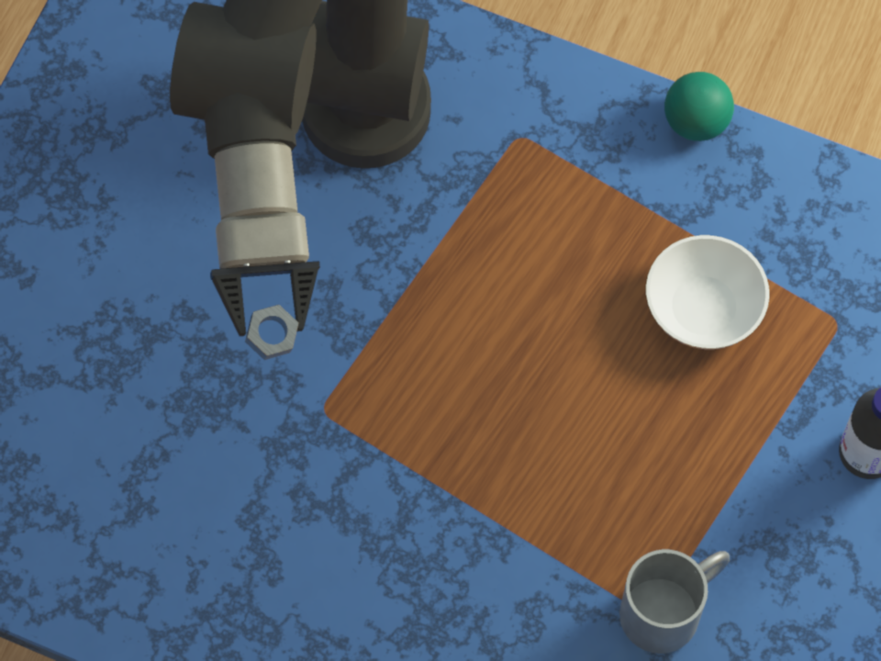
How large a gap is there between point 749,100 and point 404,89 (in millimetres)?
990

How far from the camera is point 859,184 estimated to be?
2.673 meters

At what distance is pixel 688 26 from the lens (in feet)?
11.462

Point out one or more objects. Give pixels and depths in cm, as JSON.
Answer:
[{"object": "ball", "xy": [698, 106], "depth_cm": 263.3}, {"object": "mug", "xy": [666, 599], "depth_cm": 250.5}]

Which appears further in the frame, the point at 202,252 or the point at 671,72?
the point at 671,72

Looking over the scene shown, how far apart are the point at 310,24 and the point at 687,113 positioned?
47.1cm

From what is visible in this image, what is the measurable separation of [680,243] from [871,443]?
27.2 centimetres

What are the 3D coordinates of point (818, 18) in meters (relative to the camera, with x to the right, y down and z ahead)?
(0.474, -0.391, 3.500)

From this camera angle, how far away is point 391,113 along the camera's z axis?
8.478 ft

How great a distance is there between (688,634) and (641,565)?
0.250 ft

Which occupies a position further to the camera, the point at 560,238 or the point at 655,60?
the point at 655,60

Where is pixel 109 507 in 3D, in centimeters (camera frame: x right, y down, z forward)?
(-30.1, 16.1, 253.7)

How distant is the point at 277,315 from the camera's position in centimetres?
229.0

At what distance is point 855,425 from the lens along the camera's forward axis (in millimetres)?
2482

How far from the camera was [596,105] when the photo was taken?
2.703m

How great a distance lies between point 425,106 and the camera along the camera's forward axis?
266.1 centimetres

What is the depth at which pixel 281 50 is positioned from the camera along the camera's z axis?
228.8 centimetres

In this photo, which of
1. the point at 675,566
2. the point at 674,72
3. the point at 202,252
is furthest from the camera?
the point at 674,72
